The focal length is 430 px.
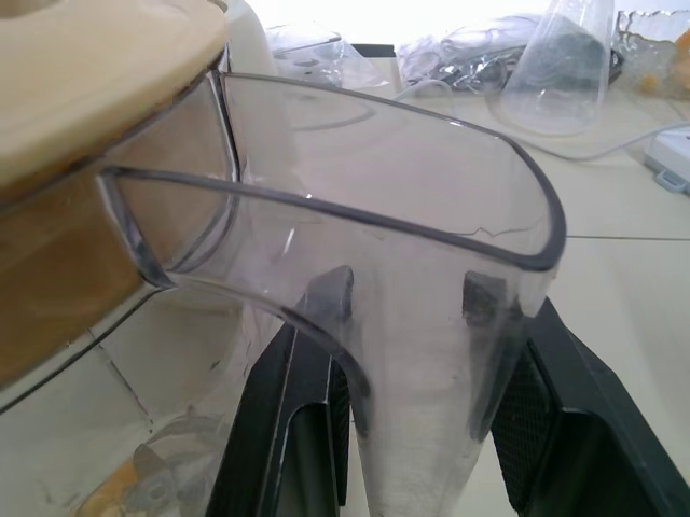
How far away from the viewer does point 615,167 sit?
357 millimetres

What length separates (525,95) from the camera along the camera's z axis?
0.434 metres

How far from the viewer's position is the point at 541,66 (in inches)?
16.34

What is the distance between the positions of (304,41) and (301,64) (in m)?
0.027

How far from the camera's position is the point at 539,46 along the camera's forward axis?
0.405m

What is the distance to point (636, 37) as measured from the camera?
0.451 metres

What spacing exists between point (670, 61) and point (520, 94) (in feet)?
0.566

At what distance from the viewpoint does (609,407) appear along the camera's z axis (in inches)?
2.32

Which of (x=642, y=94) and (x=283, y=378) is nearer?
(x=283, y=378)

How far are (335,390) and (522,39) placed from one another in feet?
1.668

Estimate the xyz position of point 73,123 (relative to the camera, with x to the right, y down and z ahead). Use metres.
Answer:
(-0.039, -0.020, 0.061)

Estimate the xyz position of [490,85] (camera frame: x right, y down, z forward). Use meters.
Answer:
(0.168, -0.192, 0.467)

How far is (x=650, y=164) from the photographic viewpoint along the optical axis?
0.359m

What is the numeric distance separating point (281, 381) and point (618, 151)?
423 millimetres

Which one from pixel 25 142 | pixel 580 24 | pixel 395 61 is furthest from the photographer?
pixel 395 61

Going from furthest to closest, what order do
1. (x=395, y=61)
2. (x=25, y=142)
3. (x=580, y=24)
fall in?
1. (x=395, y=61)
2. (x=580, y=24)
3. (x=25, y=142)

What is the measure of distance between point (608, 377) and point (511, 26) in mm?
506

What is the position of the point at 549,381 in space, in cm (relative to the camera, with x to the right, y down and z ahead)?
(3.1, 1.8, 6.1)

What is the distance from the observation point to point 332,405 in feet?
0.206

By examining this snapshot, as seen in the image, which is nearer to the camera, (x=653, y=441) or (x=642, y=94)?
(x=653, y=441)

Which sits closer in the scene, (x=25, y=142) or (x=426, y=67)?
(x=25, y=142)

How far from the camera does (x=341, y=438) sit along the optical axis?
6.7 centimetres
